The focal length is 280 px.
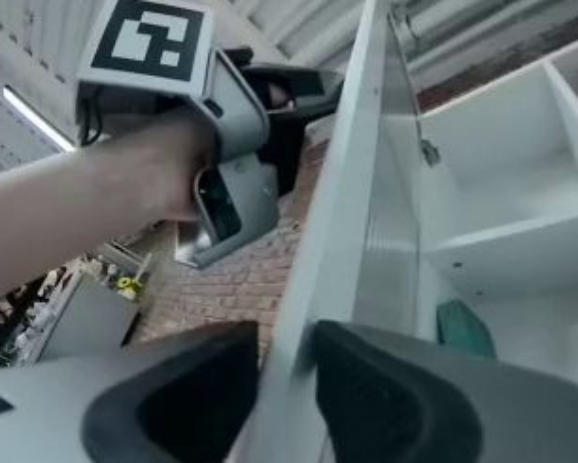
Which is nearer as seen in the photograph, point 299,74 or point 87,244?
point 87,244

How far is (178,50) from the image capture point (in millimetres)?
122

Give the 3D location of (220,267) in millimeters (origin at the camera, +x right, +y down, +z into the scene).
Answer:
(-385, 207, 1597)

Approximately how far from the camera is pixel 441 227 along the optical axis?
472 millimetres

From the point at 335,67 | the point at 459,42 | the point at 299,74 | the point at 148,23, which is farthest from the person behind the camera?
the point at 335,67

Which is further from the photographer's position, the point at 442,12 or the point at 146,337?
the point at 146,337

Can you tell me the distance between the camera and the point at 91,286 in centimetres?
186.7

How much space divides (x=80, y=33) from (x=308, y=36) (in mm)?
1921

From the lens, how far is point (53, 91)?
7.431 ft

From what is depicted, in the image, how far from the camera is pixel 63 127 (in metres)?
2.73

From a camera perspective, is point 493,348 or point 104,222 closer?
point 104,222

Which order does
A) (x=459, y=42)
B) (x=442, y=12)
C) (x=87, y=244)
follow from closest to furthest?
(x=87, y=244)
(x=442, y=12)
(x=459, y=42)

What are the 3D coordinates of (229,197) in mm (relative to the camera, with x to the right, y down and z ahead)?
(-34, -19, 159)

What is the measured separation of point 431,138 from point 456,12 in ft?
2.11

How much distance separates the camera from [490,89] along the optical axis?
0.43m

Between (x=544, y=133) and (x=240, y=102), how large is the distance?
64.2 cm

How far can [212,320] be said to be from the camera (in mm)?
1346

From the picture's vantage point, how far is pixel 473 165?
1.897ft

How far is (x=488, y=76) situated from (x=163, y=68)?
119.4 centimetres

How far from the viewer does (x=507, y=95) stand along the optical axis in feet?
1.38

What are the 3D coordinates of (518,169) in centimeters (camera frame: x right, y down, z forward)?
(52.3, -12.2, 53.7)

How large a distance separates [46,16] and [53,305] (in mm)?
2389

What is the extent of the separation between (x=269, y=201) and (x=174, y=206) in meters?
0.06
